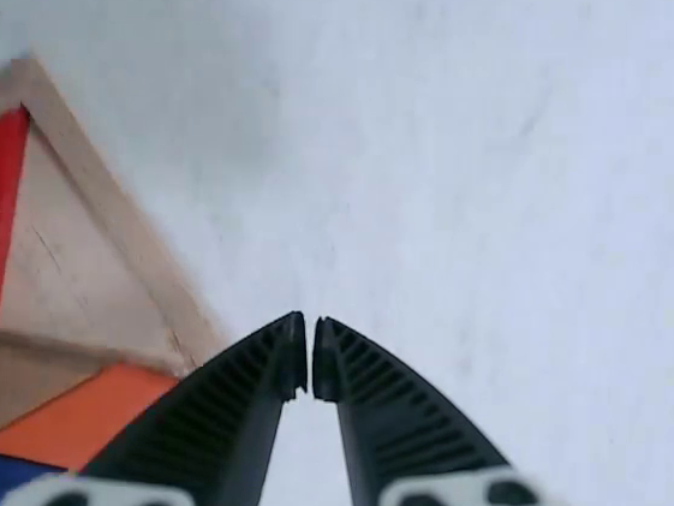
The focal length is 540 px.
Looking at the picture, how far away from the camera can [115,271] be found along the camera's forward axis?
0.529 ft

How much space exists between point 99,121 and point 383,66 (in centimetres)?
8.5

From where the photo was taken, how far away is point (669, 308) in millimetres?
197

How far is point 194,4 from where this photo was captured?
152mm

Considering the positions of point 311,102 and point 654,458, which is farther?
point 654,458

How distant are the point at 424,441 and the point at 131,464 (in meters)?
0.045

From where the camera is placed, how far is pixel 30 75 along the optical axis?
5.95 inches

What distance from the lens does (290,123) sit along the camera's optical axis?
163 mm

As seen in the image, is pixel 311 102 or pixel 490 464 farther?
pixel 311 102

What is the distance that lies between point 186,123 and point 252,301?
59 millimetres

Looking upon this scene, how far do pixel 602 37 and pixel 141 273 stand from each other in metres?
0.159

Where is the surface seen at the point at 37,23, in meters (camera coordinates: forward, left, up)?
(0.148, 0.082, 0.063)

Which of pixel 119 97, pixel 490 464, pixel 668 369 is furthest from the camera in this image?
pixel 668 369

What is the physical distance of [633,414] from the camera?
20.6 centimetres

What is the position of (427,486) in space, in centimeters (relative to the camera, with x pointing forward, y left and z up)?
(7.6, -1.2, -3.2)

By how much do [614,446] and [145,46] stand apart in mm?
215

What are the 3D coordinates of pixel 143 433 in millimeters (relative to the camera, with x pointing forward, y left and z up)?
(88, 31, -29)

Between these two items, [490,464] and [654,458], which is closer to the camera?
[490,464]

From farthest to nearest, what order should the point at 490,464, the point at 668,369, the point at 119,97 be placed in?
1. the point at 668,369
2. the point at 119,97
3. the point at 490,464

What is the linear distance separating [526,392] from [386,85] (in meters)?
0.119

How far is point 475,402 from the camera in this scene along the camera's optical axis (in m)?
0.196

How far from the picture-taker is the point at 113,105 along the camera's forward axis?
15.6 centimetres

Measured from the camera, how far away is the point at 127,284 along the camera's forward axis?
163mm
